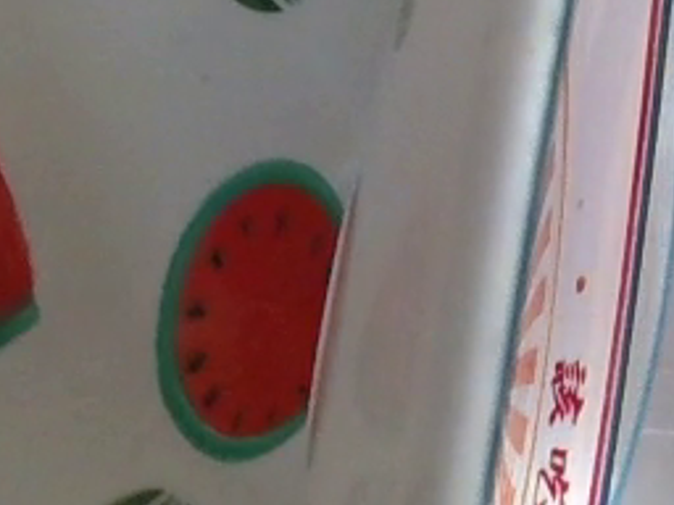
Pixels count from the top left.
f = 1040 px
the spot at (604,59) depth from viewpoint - 163 mm
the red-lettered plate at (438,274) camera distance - 57 mm
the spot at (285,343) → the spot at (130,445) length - 30 mm
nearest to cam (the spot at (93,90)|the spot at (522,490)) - the spot at (93,90)
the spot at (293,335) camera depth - 150 mm
